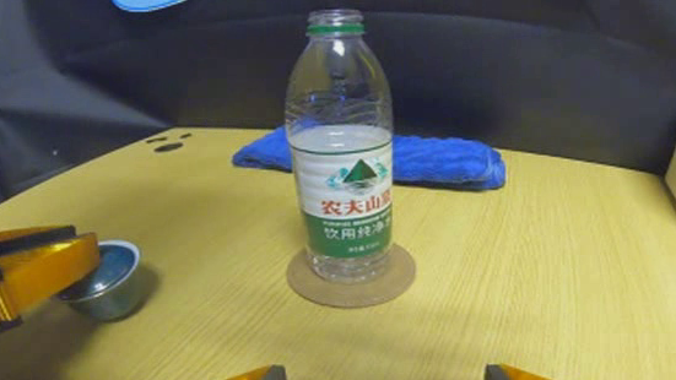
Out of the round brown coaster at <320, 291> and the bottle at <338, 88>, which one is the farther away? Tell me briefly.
The round brown coaster is the more distant one.
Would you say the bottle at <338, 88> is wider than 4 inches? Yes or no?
No
